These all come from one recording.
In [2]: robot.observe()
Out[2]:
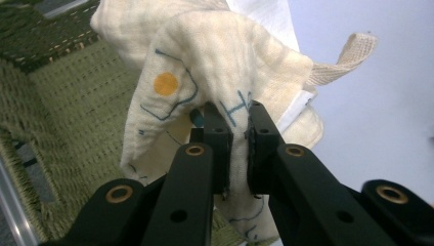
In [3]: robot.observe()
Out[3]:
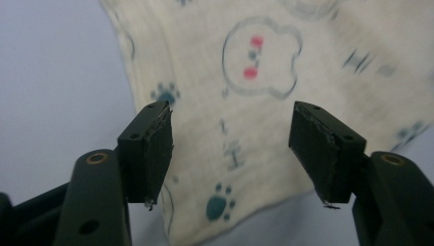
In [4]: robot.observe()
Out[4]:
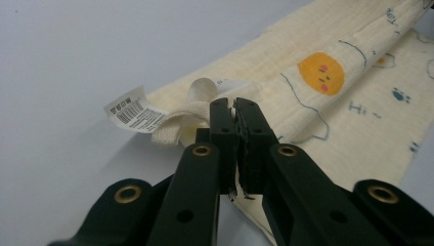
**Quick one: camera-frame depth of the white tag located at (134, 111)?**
138mm

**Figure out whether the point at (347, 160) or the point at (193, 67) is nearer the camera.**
The point at (347, 160)

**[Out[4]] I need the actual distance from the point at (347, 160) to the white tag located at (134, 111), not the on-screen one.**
148mm

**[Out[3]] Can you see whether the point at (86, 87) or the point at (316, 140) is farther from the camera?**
The point at (86, 87)

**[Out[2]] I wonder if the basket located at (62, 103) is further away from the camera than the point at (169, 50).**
Yes

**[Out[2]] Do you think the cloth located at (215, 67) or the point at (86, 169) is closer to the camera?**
The cloth located at (215, 67)

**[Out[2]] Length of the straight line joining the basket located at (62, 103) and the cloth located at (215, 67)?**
347mm

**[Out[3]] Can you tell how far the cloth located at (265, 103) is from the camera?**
129mm

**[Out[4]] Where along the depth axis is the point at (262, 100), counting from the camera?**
147mm

